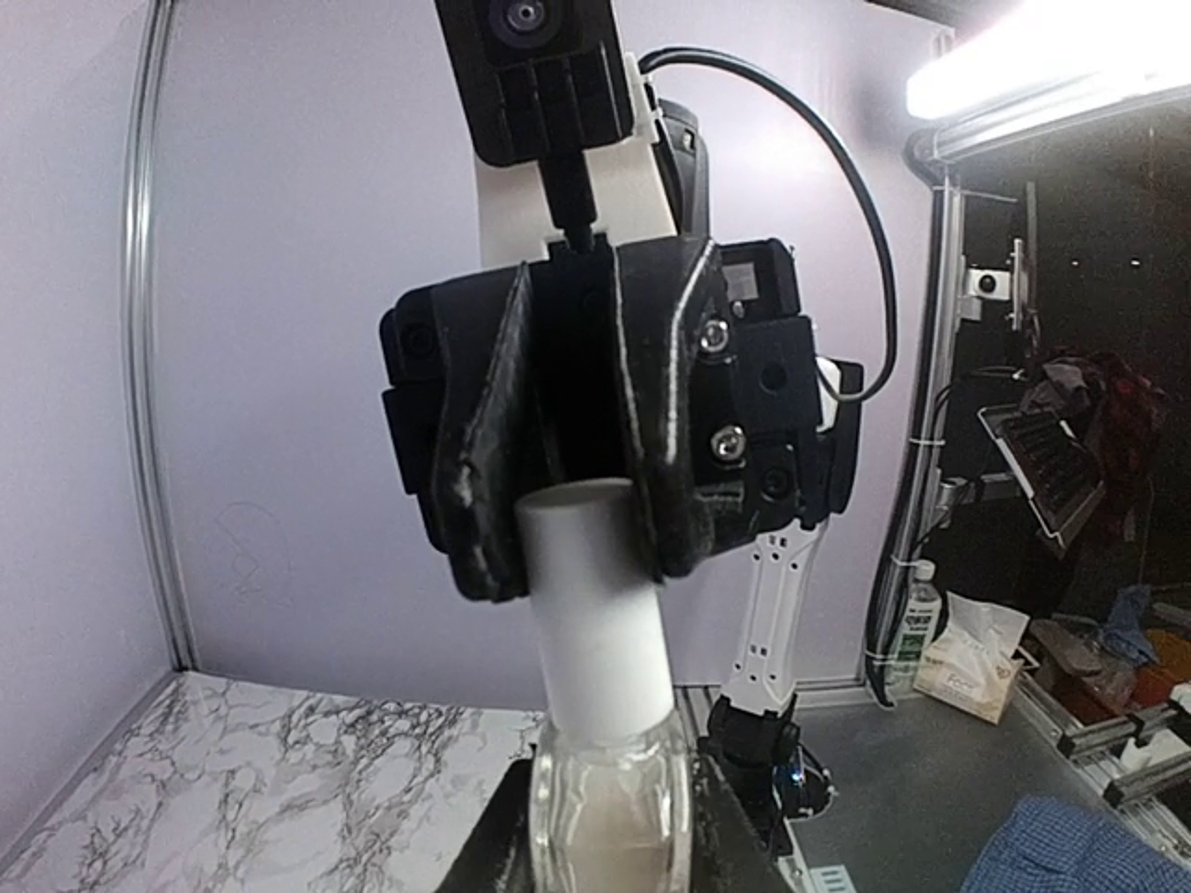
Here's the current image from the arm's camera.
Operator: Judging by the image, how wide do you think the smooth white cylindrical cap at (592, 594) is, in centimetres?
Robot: 1.5 centimetres
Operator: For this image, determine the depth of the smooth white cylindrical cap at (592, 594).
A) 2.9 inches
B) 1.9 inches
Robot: A
